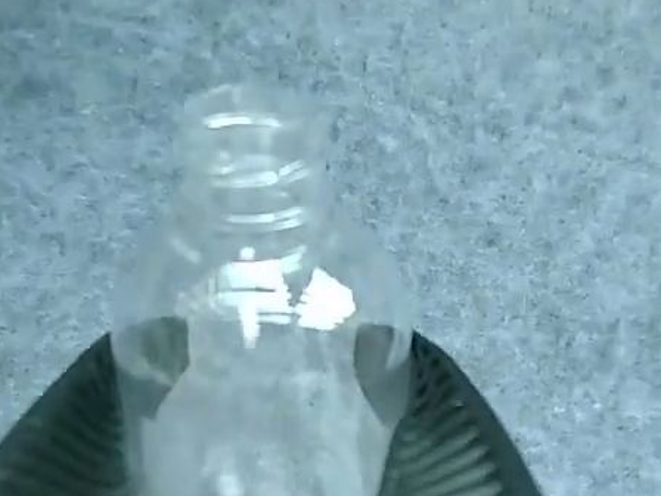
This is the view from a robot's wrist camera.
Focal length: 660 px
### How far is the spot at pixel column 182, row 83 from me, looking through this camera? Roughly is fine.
8 in

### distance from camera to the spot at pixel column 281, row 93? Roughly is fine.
8 in

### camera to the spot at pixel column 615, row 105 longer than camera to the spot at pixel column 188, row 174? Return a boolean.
true

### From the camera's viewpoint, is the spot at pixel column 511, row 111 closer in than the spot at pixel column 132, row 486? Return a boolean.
false

